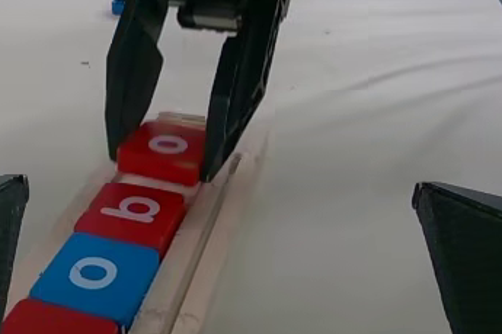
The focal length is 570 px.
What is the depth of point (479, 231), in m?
0.082
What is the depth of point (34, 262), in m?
0.201
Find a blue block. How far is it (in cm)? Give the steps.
Position in the image: (99, 276)
Edge pixels: (54, 260), (146, 292)
Apparent size = sqrt((146 - 54)**2 + (292 - 260)**2) = 97 px
Actual size ~ 3.3 cm
Depth = focal length * actual size / apparent size = 570 * 3.3 / 97 = 19.4 cm
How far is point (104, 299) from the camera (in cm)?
17.5
